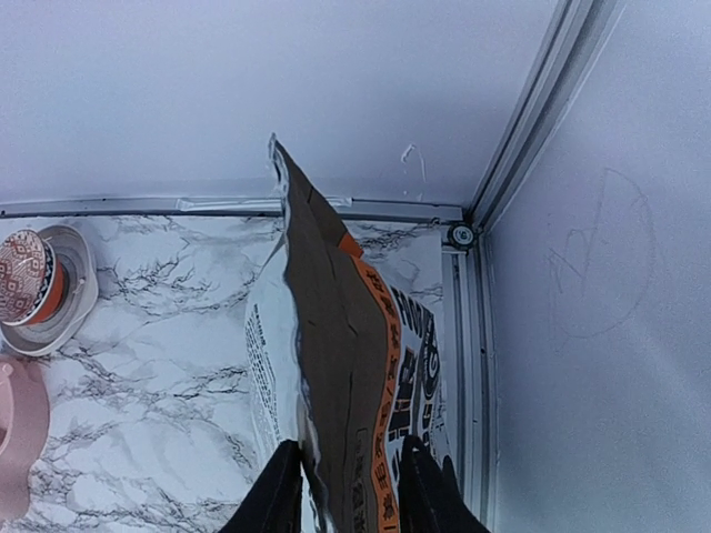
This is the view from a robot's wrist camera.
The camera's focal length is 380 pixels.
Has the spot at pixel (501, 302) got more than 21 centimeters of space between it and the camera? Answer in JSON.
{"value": true}
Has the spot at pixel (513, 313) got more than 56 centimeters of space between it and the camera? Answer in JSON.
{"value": false}
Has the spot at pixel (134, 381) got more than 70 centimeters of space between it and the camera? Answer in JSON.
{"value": false}
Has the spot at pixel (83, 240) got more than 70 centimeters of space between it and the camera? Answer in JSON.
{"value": false}
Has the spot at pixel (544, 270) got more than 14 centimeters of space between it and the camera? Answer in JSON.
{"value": true}
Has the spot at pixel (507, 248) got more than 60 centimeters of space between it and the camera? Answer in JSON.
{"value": false}
